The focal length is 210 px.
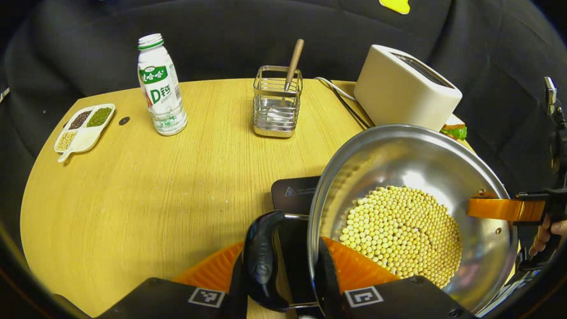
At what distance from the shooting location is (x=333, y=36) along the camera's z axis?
52.3 cm

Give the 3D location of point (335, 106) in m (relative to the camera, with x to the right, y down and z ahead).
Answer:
(0.122, -0.140, 0.449)

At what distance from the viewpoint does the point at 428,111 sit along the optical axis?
0.897 ft

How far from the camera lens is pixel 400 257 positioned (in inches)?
6.89

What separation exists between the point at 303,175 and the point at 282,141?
0.279 ft

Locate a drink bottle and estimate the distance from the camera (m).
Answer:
[159, 83], 0.255 m

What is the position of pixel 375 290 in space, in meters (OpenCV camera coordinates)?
(0.041, 0.068, 0.067)

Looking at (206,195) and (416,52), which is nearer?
(206,195)

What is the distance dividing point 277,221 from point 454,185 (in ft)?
0.871

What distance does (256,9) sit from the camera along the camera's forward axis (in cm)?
42.2

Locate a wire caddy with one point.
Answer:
(276, 99)

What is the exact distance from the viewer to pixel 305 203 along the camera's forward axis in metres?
0.215

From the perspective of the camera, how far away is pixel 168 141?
13.11 inches

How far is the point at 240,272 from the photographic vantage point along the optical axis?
0.324ft

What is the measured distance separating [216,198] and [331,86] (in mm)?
431

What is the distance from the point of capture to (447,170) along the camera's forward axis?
8.68 inches

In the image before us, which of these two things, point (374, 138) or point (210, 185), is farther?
point (210, 185)

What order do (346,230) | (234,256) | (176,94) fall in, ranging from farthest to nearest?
(176,94)
(346,230)
(234,256)

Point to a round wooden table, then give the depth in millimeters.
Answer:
(145,195), 255 millimeters

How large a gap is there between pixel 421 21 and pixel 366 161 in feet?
2.576
